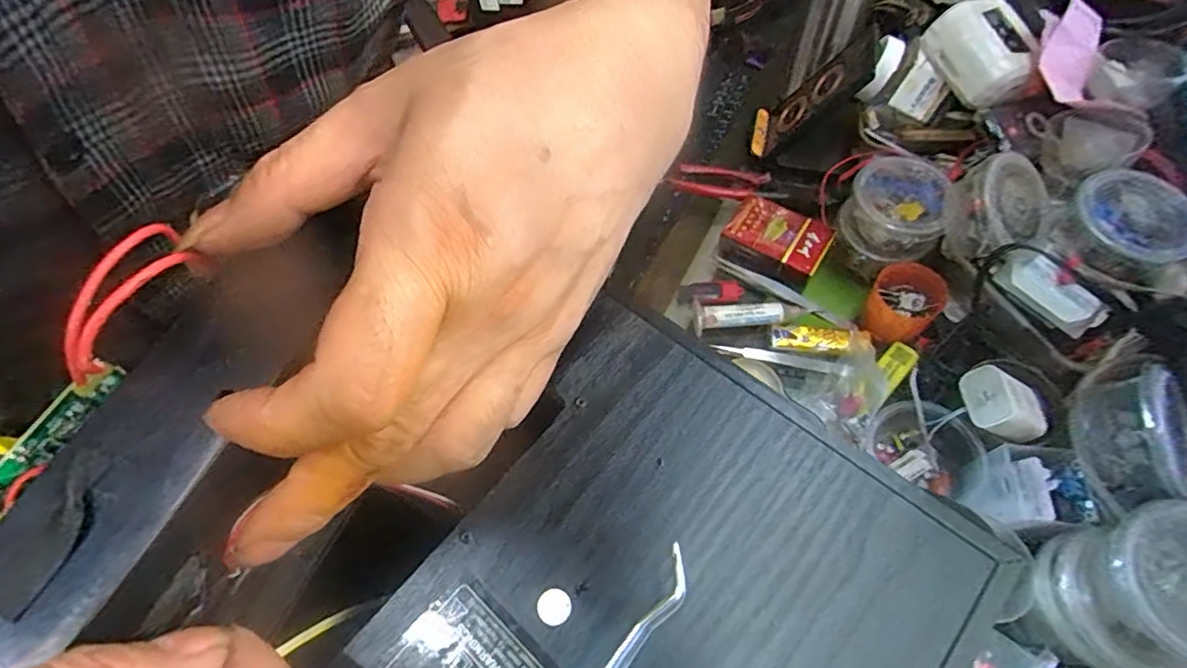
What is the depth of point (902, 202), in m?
0.462
